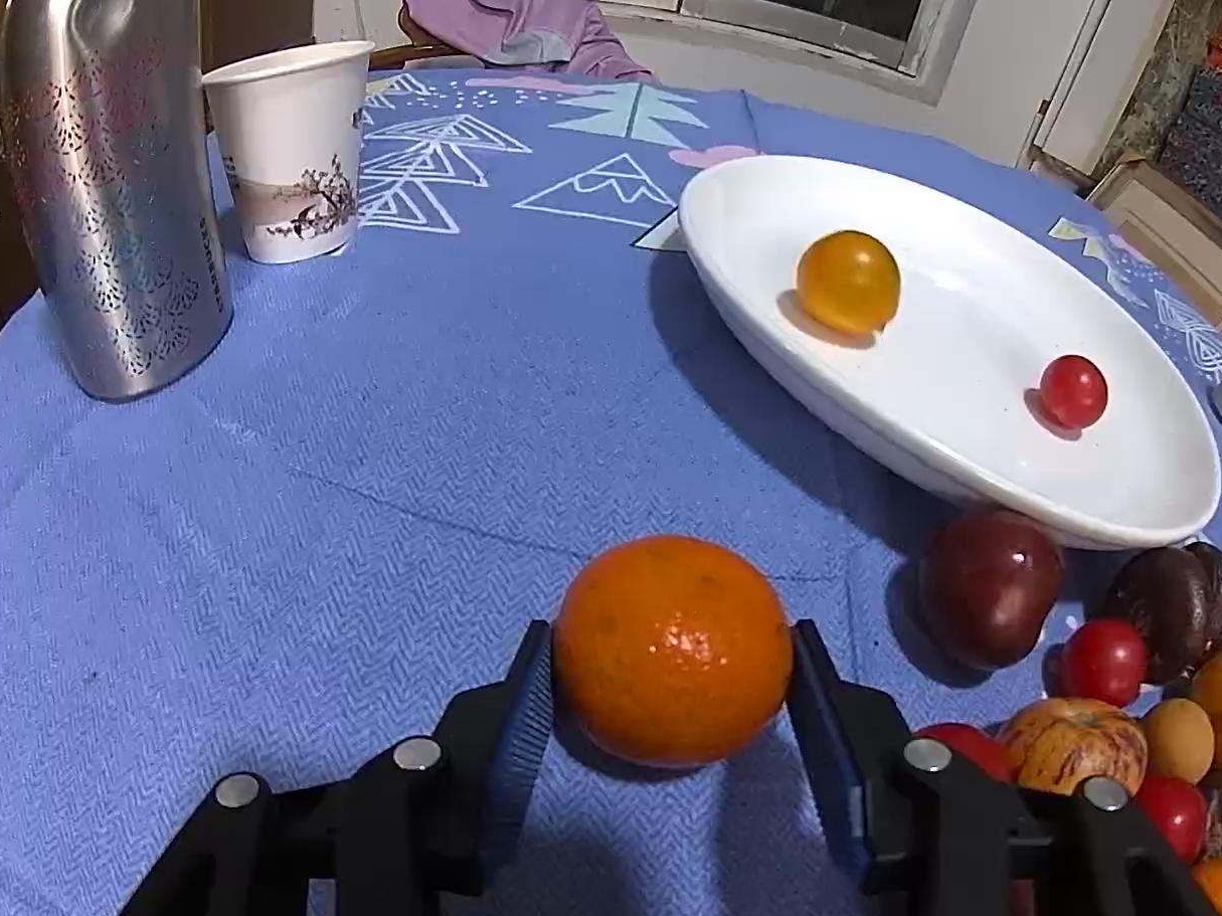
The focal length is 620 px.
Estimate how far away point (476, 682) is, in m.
0.121
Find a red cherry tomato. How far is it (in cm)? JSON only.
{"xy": [1073, 391], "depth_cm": 20.2}
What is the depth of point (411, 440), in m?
0.160
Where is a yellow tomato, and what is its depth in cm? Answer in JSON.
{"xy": [848, 283], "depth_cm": 20.2}
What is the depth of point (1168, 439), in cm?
21.2
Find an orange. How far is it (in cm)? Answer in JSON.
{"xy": [674, 648], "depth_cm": 9.6}
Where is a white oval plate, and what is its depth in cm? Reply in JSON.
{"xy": [1131, 467], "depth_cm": 21.0}
